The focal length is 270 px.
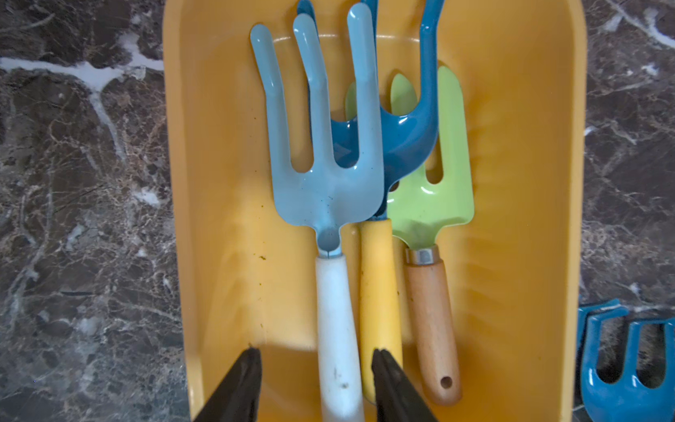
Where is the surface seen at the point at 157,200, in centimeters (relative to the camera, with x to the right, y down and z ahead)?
(-10.5, -0.6, 15.0)

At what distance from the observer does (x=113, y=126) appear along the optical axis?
143mm

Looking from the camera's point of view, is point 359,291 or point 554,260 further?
point 359,291

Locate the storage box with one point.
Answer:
(230, 179)

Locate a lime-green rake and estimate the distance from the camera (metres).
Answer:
[431,204], 0.167 metres

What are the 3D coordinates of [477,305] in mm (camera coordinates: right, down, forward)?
(84, 54, 172)

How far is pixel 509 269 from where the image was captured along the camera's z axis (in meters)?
0.150

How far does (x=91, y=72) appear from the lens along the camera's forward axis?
0.454 ft

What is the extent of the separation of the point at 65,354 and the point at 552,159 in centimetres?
27.2

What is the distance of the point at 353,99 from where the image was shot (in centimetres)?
15.9

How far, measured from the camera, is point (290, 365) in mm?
171

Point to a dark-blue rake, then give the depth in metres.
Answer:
(398,136), 0.150 metres

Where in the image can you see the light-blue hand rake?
(326, 187)

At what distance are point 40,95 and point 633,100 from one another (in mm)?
371

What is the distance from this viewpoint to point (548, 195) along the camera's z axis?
12.8 cm

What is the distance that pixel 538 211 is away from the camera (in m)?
0.133

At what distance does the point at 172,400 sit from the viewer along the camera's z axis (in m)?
0.161

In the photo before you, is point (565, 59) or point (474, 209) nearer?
point (565, 59)

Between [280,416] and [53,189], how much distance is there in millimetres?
180

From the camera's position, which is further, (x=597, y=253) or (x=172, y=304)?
(x=597, y=253)

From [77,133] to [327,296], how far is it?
0.532 feet
